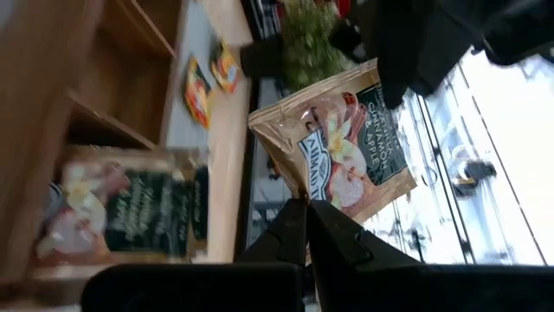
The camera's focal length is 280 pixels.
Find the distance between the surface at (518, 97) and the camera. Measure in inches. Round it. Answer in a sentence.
The camera sees the surface at (518, 97) at a depth of 118 in.
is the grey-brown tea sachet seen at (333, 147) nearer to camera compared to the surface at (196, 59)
Yes.
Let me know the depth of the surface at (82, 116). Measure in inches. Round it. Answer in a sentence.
The surface at (82, 116) appears at a camera distance of 5 in.
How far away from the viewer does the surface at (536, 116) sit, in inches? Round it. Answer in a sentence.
The estimated depth of the surface at (536, 116) from the camera is 112 in.
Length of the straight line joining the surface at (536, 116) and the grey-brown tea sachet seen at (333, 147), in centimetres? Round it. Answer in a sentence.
The surface at (536, 116) and the grey-brown tea sachet seen at (333, 147) sit about 379 cm from each other.
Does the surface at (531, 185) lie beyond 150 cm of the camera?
Yes.
